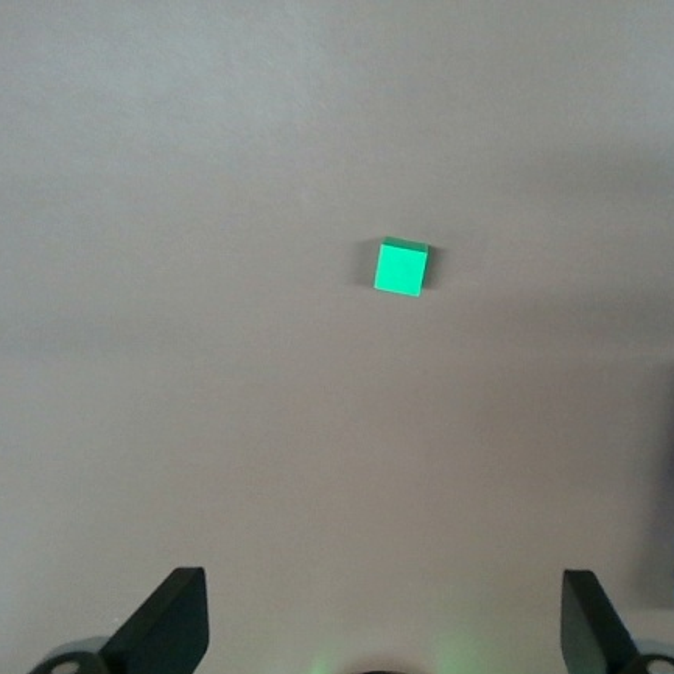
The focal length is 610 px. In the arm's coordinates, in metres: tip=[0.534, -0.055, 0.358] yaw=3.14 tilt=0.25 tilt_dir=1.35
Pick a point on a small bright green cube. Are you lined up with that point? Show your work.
Small bright green cube: pixel (403, 257)
Where the gripper would land: (432, 316)
Gap right in the picture: about -0.020 m
Gap up in the picture: about 0.052 m
Picture right, in the arm's axes = (cos(yaw), sin(yaw)) = (cos(3.14), sin(3.14)) = (-1.000, 0.002)
Picture up, in the arm's axes = (-sin(yaw), cos(yaw)) = (-0.002, -1.000)
Move = gap right * picture right + gap up * picture up = -0.020 * (-1.000, 0.002) + 0.052 * (-0.002, -1.000) = (0.020, -0.052) m
Target = tip + move = (0.534, -0.055) + (0.020, -0.052) = (0.554, -0.107) m
Length of the move = sqrt(0.020^2 + (-0.052)^2) = 0.056 m
Lined up (within 0.02 m)? 0.056 >= 0.02, so no
